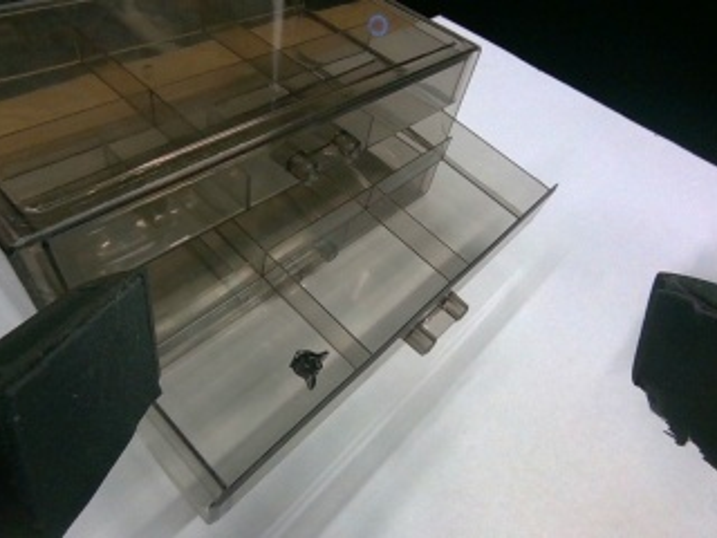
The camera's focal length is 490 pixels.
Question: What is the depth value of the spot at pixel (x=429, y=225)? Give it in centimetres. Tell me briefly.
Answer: The spot at pixel (x=429, y=225) sits 31.3 centimetres from the camera.

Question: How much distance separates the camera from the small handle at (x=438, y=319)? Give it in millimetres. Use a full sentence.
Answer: Seen from the camera, the small handle at (x=438, y=319) lies at a depth of 208 millimetres.

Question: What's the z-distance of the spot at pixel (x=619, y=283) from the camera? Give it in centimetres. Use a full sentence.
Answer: The spot at pixel (x=619, y=283) is at a depth of 31.2 centimetres.

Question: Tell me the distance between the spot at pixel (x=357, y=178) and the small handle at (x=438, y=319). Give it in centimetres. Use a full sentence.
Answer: The Euclidean distance from the spot at pixel (x=357, y=178) to the small handle at (x=438, y=319) measures 8.5 centimetres.

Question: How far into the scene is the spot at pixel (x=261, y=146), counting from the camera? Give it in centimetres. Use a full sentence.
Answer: Seen from the camera, the spot at pixel (x=261, y=146) lies at a depth of 17.7 centimetres.

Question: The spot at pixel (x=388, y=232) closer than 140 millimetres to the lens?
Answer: no

